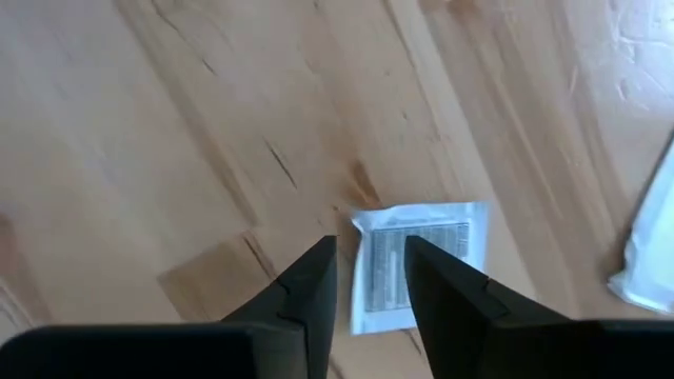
Taking depth into account, what's the distance between the point at column 652, row 338 and the point at column 12, row 141?
=> 0.170 meters
Does the point at column 574, row 40 appear deeper in the image than the point at column 12, row 141? (Y/N)
=> Y
Tell me the distance from the viewpoint to the point at column 332, row 345.
=> 0.145 meters
I'm wondering how far the point at column 332, row 345 is from the point at column 181, row 130.
=> 0.106 meters
